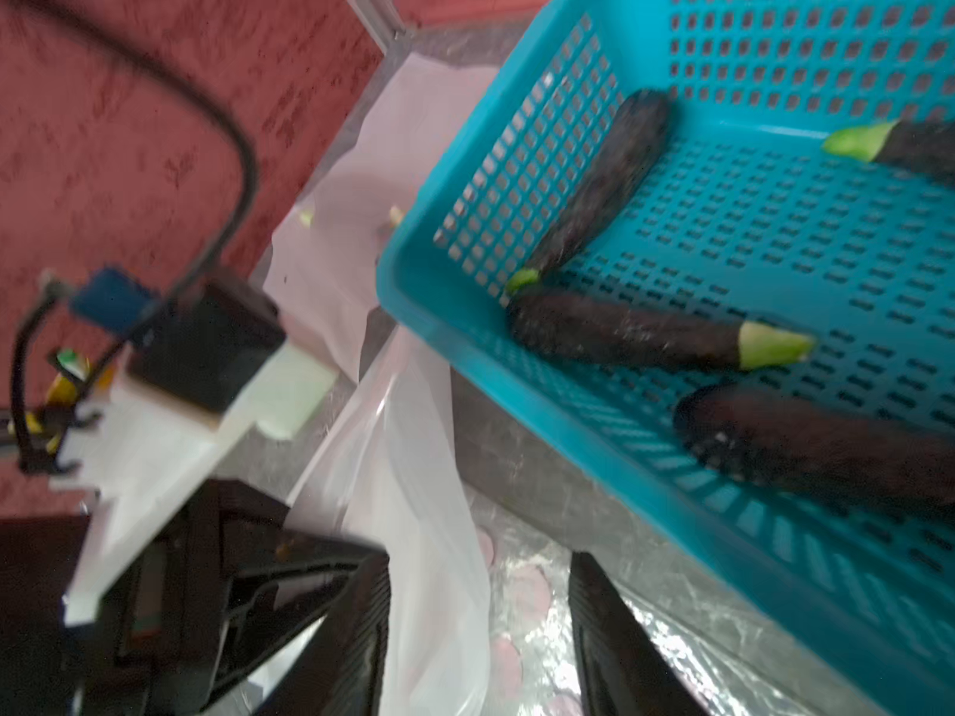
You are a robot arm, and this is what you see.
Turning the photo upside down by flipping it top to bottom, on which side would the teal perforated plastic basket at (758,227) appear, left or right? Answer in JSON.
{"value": "right"}
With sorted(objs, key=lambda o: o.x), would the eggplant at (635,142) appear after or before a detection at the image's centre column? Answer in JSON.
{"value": "after"}
